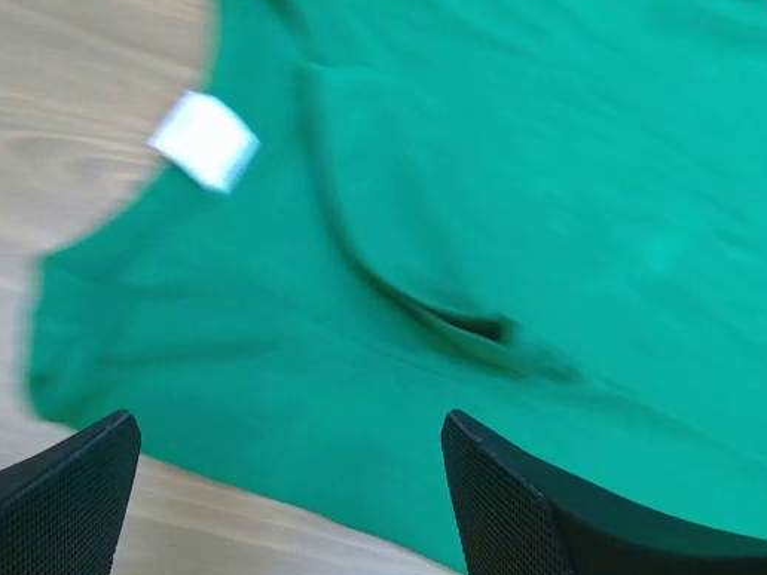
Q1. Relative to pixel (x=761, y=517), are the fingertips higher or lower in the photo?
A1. The fingertips are higher in the photo.

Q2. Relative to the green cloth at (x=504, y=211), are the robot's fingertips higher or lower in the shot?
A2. In the shot, the robot's fingertips appear lower than the green cloth at (x=504, y=211).

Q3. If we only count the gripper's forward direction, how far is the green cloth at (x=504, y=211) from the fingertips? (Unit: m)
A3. Roughly 0.151 m.

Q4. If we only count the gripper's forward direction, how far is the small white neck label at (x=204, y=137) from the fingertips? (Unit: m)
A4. Roughly 0.151 m.

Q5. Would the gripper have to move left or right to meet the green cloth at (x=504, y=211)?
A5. Right, that's it.

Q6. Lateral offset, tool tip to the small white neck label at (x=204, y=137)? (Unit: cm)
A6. 4.0 cm left, more or less.

